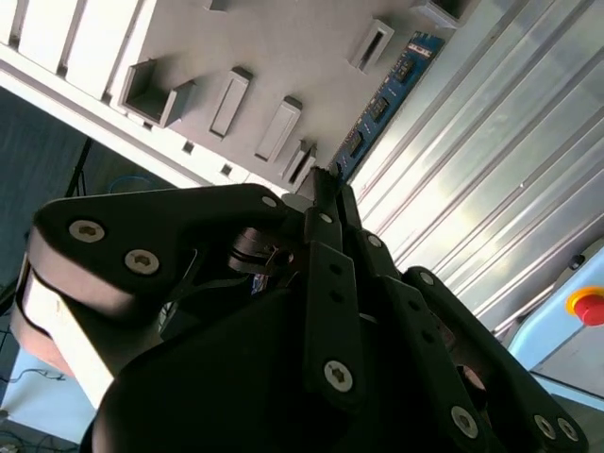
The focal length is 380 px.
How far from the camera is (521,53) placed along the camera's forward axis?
290mm

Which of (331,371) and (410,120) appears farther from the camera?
(410,120)

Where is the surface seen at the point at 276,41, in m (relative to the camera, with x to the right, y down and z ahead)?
(-0.018, -0.141, 0.287)

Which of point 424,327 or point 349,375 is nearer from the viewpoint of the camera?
point 349,375

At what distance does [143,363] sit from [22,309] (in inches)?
1.81

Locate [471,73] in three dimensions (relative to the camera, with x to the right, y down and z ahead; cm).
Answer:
(13.7, -12.1, 29.9)

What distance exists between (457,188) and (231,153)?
210 millimetres

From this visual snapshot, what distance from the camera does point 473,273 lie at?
15.48 inches

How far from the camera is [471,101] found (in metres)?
0.309

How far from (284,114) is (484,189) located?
7.78 inches

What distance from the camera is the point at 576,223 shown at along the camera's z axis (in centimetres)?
35.9

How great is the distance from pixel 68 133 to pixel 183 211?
1358mm

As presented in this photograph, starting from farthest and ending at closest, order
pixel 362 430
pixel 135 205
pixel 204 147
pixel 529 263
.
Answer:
pixel 529 263 > pixel 204 147 > pixel 135 205 > pixel 362 430

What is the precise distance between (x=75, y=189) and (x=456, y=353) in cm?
128.1

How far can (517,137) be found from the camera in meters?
0.322

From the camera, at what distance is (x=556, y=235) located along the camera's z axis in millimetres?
367

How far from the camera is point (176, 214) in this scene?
92 millimetres

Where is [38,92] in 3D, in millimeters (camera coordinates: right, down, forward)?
(-227, -113, 320)

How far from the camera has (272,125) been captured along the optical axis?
0.312 meters

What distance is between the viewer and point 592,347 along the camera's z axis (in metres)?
0.397

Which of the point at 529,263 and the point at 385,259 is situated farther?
the point at 529,263

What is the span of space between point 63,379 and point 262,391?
184.2 centimetres

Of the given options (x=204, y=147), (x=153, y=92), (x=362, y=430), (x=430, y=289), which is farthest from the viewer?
(x=204, y=147)
